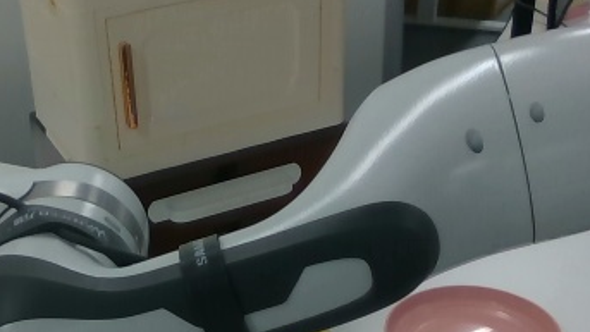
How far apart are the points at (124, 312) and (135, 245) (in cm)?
9.3
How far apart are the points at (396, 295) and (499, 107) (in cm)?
10.6
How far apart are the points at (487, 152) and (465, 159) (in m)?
0.01
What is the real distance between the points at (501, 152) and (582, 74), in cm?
5.3
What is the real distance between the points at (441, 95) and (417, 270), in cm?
9.2
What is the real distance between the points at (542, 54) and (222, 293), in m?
0.20
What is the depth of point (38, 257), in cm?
54.2
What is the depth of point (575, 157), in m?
0.51
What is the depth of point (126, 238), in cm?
59.8
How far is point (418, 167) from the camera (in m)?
0.52
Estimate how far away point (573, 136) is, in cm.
50.9
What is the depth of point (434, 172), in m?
0.52
